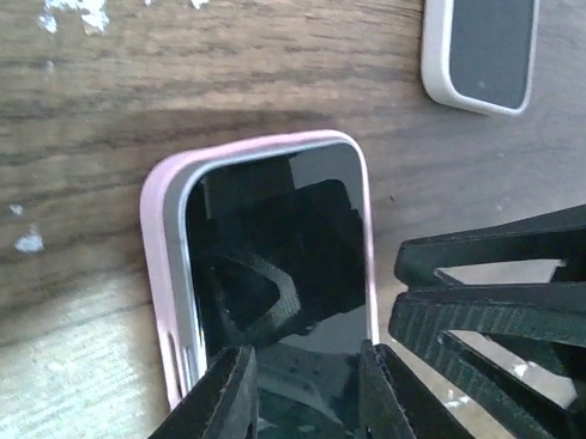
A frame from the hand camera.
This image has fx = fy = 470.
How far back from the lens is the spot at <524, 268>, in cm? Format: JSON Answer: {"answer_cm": 22.8}
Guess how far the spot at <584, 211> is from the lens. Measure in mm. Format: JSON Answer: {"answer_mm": 158}
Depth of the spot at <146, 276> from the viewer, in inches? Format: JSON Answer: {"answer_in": 4.9}
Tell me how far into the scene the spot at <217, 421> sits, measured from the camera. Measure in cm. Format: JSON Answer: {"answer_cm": 6.5}
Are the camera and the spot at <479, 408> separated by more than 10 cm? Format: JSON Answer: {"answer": true}
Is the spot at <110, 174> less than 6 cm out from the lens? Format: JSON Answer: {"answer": false}
